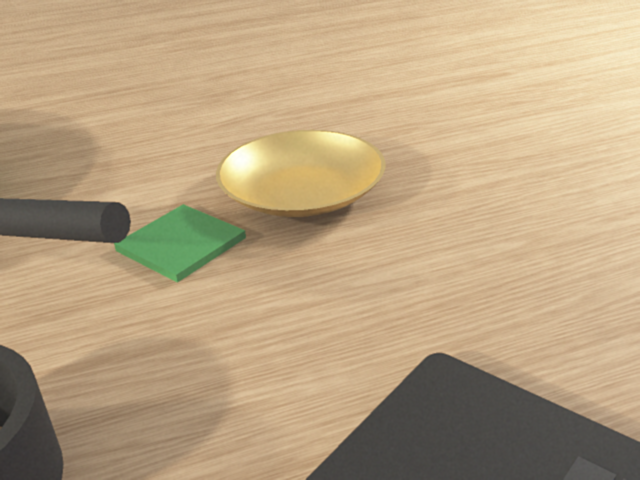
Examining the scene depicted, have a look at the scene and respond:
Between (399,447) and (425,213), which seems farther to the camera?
(425,213)

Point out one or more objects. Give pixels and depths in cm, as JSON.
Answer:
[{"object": "bowl", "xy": [300, 172], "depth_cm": 55.9}]

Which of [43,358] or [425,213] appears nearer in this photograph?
[43,358]

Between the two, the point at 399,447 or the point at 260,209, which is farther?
the point at 260,209

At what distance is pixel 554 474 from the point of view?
1.022 ft

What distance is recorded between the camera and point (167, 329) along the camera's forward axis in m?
0.423

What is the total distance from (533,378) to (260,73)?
46.5 centimetres

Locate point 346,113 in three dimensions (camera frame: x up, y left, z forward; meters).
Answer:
(0.109, -0.023, 0.653)

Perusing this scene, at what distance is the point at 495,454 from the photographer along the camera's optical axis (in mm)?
322

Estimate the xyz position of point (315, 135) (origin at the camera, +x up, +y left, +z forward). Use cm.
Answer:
(7.9, 0.3, 57.5)

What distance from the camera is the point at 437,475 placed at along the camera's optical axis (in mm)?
314

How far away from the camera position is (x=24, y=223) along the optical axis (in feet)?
1.365

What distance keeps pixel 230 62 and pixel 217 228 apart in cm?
32.8

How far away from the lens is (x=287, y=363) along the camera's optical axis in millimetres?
394

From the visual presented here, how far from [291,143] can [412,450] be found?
0.998 feet

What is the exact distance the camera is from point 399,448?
32.7 centimetres

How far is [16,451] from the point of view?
300 millimetres

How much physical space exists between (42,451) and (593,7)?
0.771m
